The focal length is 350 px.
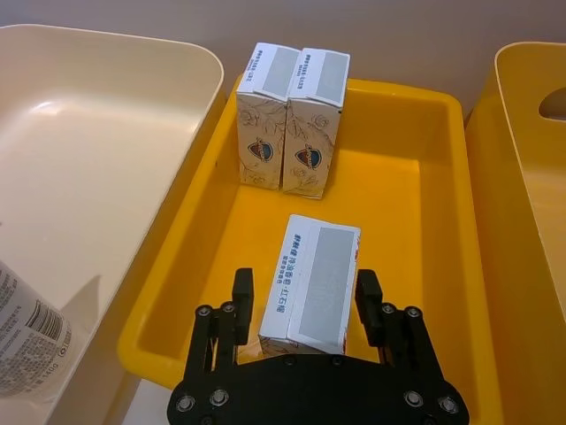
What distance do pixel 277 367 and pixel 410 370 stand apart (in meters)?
0.050

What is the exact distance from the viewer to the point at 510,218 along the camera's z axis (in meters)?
0.175

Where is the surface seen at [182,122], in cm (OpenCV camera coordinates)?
(-10.4, -9.2, 35.6)

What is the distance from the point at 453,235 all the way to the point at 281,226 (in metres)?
0.130

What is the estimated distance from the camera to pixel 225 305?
0.150m

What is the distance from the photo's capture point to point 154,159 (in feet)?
1.091

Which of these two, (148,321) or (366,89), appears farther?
(366,89)

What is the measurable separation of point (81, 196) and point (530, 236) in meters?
0.332

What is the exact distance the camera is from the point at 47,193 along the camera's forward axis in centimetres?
31.0

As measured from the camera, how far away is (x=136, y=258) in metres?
0.186

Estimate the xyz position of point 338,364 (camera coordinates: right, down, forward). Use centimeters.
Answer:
(1.9, 5.3, 12.1)

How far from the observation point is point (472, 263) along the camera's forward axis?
194mm

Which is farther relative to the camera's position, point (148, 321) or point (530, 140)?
point (530, 140)

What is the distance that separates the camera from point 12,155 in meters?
0.334

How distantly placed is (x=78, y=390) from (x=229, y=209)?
16.2 cm

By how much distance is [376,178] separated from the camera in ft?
1.043

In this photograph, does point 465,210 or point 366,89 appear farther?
point 366,89
